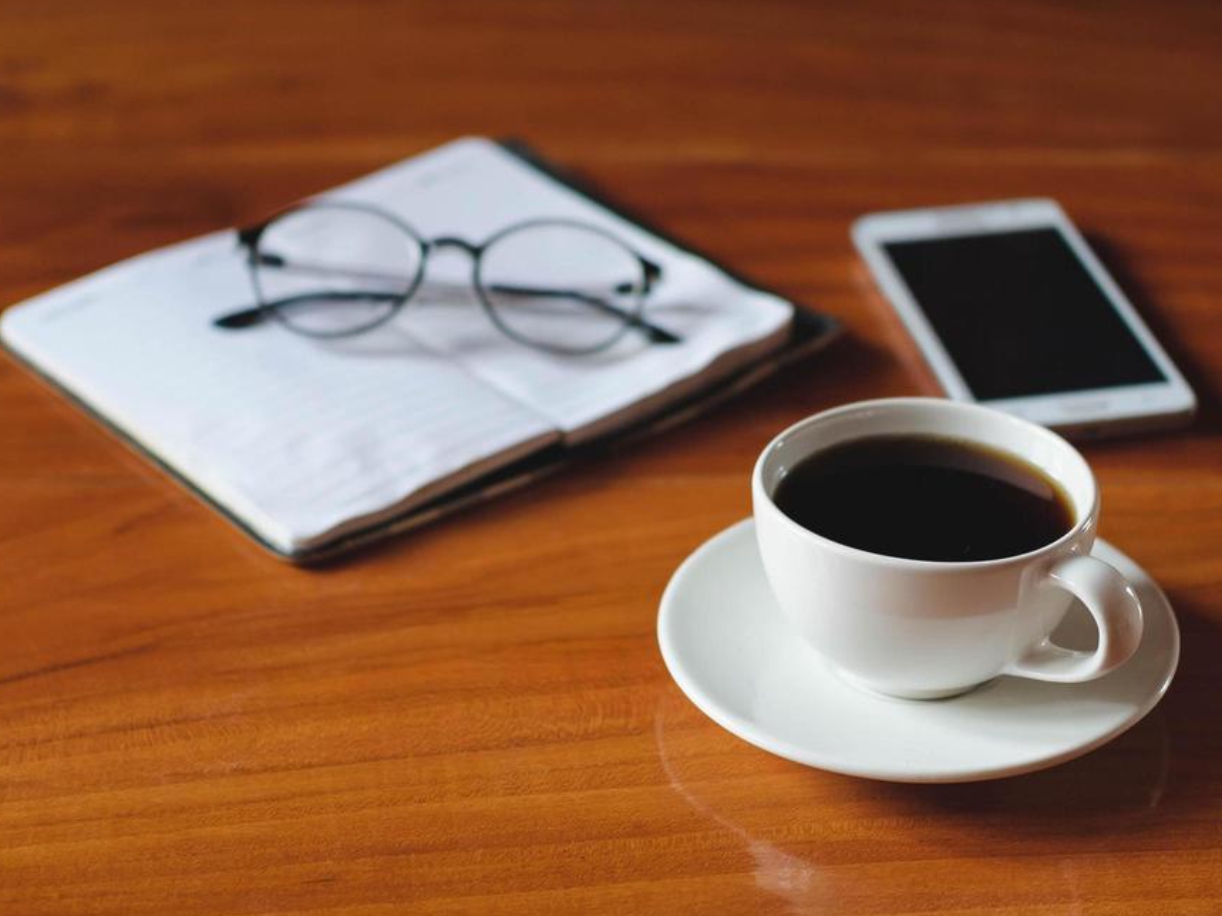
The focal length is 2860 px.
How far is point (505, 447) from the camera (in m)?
0.870
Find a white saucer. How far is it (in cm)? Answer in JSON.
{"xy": [872, 724], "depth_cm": 75.5}
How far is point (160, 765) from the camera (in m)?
0.763
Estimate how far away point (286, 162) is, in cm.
106.5
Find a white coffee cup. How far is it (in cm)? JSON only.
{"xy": [941, 599], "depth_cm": 73.4}
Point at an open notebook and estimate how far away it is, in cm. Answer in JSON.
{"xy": [389, 377], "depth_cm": 91.5}
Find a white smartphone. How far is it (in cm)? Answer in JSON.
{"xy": [1020, 317], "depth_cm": 95.0}
